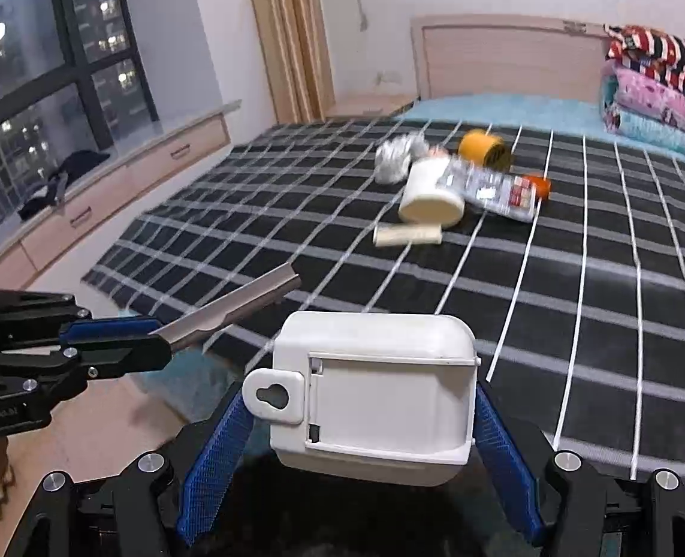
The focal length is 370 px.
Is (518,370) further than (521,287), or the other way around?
(521,287)

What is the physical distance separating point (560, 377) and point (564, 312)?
0.181ft

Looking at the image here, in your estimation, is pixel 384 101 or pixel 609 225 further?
pixel 384 101

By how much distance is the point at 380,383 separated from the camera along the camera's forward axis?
3.84 inches

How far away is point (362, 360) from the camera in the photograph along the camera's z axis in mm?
99

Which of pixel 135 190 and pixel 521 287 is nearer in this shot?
pixel 521 287

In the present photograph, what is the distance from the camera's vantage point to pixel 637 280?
0.714 feet

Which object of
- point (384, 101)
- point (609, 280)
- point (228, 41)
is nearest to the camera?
point (609, 280)

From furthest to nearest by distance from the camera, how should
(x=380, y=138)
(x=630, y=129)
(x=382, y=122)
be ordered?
(x=630, y=129) → (x=382, y=122) → (x=380, y=138)

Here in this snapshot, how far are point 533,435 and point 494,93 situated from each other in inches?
83.48

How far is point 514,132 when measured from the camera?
1.524 feet

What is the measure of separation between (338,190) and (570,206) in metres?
0.252

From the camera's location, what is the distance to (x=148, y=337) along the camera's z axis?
0.153 meters

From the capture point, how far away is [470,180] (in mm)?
325

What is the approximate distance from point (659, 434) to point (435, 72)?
216.6 centimetres

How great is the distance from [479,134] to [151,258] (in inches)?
15.77

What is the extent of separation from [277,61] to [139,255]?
1705mm

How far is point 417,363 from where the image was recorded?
0.096 metres

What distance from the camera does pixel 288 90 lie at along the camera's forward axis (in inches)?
70.27

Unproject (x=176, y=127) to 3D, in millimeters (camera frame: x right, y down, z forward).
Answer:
(-781, -710, 1500)

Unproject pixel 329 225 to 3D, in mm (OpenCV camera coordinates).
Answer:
(-12, -52, 358)

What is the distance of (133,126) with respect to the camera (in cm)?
189.3

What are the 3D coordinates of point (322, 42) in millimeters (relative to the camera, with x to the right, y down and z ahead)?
(-144, -1421, 1896)
